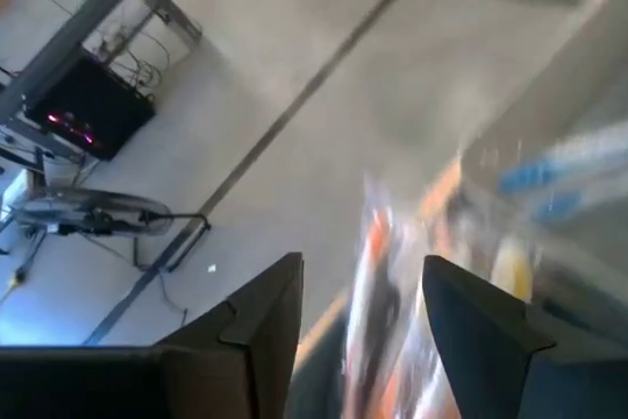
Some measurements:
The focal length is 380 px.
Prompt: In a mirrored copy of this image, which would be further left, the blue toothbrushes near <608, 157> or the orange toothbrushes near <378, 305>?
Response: the blue toothbrushes

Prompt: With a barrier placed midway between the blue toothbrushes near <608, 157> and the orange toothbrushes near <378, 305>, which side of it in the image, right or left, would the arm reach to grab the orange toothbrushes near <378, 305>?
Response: left

